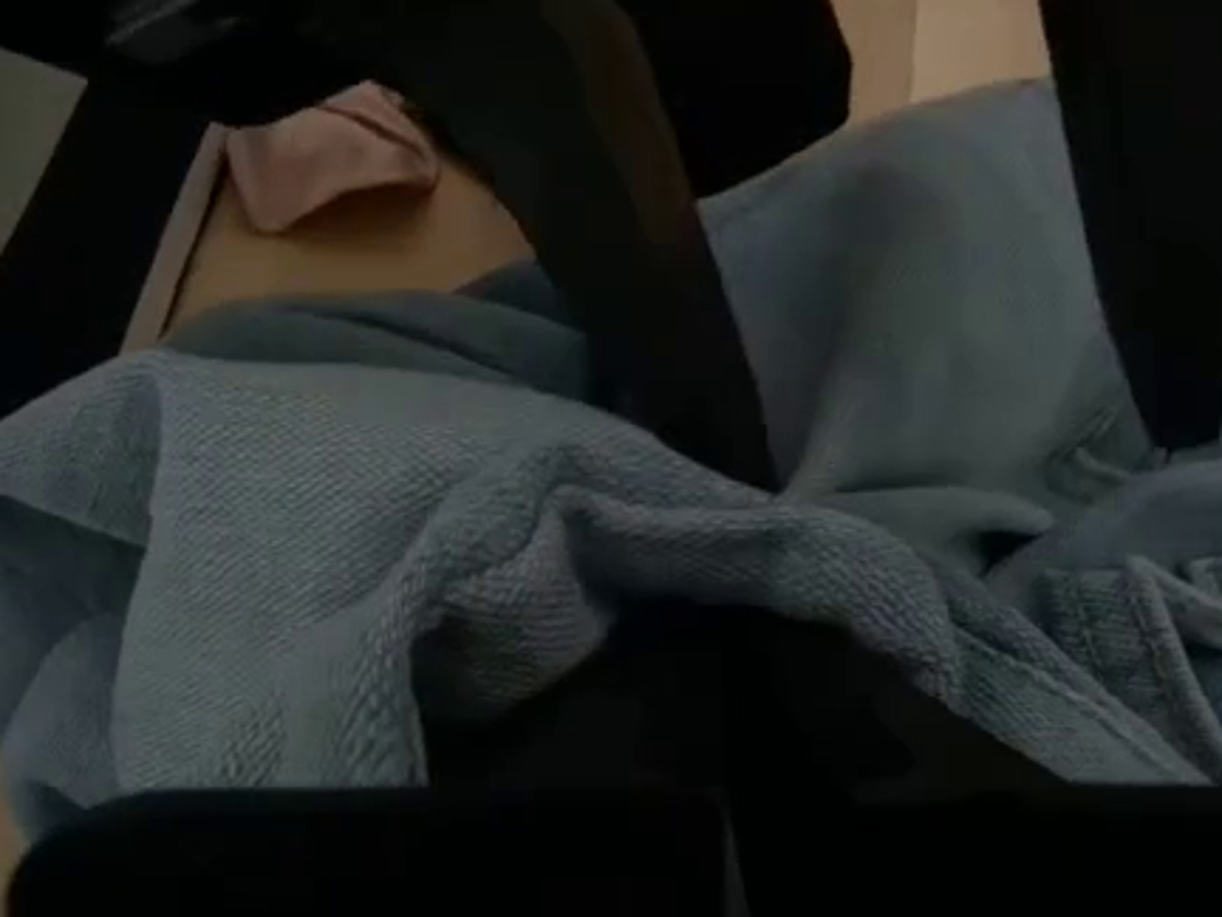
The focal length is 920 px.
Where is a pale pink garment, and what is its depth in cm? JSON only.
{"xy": [352, 148], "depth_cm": 32.3}
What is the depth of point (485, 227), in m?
0.34
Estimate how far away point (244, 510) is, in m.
0.09
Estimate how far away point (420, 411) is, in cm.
9.4
